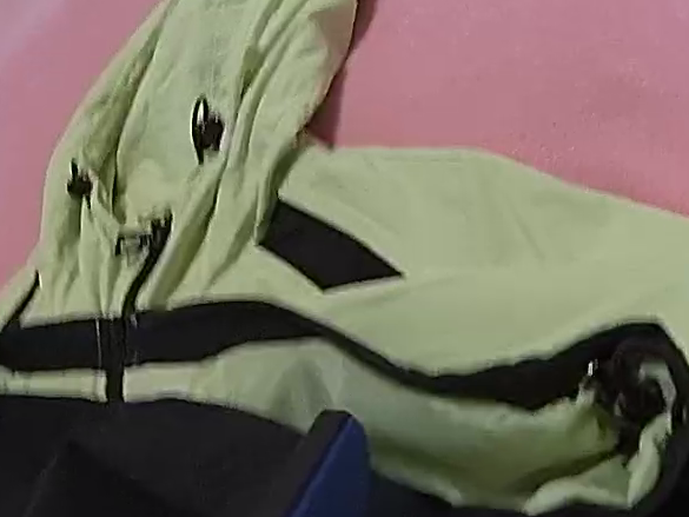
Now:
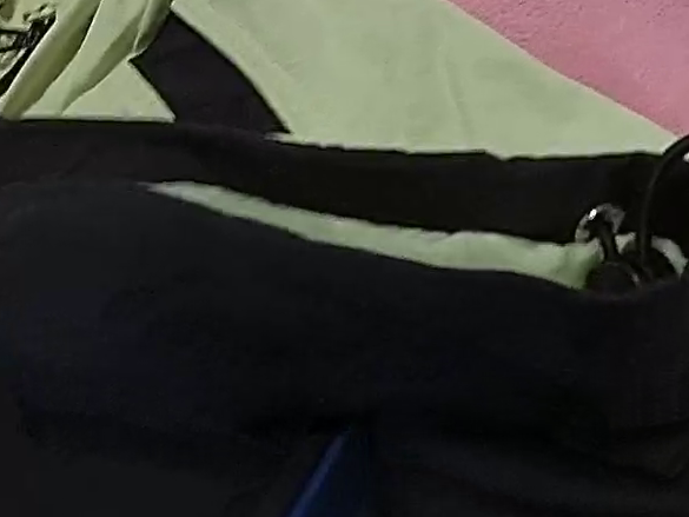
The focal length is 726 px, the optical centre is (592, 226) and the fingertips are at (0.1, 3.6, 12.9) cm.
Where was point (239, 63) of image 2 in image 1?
[348, 230]
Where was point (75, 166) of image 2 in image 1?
[235, 332]
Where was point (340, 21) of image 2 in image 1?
[419, 185]
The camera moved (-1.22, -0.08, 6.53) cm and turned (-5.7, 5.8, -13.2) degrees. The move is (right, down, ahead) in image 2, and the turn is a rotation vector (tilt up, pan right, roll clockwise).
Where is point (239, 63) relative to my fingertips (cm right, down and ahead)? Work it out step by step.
In image 1: (348, 230)
Lens distortion: too large to triangulate
Estimated depth ≈ 18.9 cm
Right of the camera ≈ -10.2 cm
Down from the camera ≈ -4.8 cm
From the fingertips = (right, down, depth) - fingertips = (-10.2, -4.8, 18.9) - (0.1, 3.6, 12.9) = (-10.3, -8.4, 6.0) cm
Would the fingertips close on that exact spot? no
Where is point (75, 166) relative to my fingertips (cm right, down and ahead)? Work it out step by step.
In image 1: (235, 332)
Lens distortion: too large to triangulate
Estimated depth ≈ 17.8 cm
Right of the camera ≈ -15.6 cm
Down from the camera ≈ -1.8 cm
From the fingertips = (right, down, depth) - fingertips = (-15.6, -1.8, 17.8) - (0.1, 3.6, 12.9) = (-15.7, -5.4, 4.9) cm
Would the fingertips close on that exact spot? no
